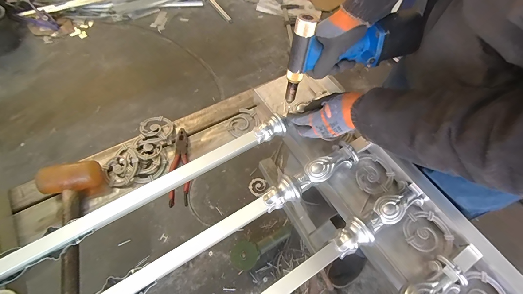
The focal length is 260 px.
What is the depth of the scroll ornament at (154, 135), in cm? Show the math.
Edges: (155, 116), (154, 157)
Actual size ≈ 10.0 cm
Size in pixels = √((155 − 154)² + (157 − 116)²) = 41 px
Distance from the camera = focal length × actual size ÷ size in pixels = 260 × 10.0 ÷ 41 = 63.4 cm
